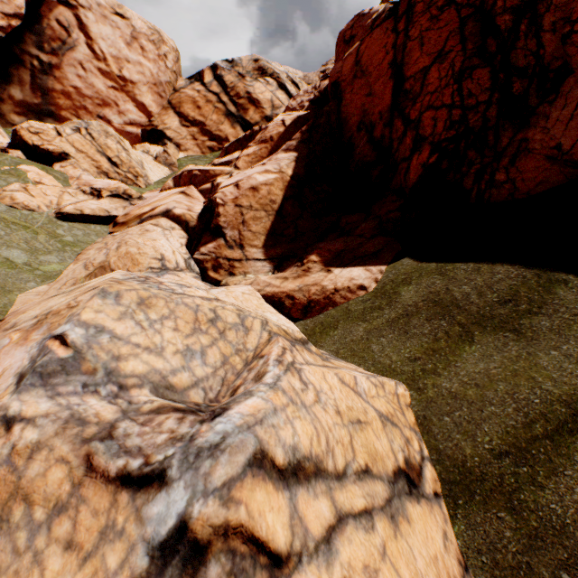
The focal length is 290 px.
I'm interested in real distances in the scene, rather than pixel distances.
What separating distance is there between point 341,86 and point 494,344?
58.2 feet

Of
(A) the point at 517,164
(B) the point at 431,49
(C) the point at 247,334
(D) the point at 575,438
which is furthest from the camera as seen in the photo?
(B) the point at 431,49

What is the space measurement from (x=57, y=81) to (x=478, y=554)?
4444cm

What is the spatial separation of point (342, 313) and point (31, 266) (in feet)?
44.7

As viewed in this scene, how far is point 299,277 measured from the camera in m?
12.8

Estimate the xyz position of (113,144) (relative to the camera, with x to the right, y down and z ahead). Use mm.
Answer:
(-15034, -12406, 24734)

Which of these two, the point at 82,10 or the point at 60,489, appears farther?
the point at 82,10

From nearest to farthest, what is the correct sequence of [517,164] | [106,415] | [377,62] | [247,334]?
1. [106,415]
2. [247,334]
3. [517,164]
4. [377,62]

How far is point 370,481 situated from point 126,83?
44156 millimetres

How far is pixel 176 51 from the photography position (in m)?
38.7

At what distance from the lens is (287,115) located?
23.0 metres

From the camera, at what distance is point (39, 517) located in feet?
8.23

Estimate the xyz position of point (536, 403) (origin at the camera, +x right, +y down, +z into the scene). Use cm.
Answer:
(586, 271, 686)

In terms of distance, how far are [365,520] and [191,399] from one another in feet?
9.42

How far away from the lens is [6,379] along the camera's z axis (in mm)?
3432

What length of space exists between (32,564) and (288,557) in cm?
220

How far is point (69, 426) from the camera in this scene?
2982 millimetres

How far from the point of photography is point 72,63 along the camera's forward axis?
29656 millimetres

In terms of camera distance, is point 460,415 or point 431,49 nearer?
point 460,415

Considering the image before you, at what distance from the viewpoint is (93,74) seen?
31016 millimetres

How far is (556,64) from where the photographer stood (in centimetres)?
1257

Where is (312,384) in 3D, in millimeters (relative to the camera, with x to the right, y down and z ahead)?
(418, 1663, 5043)
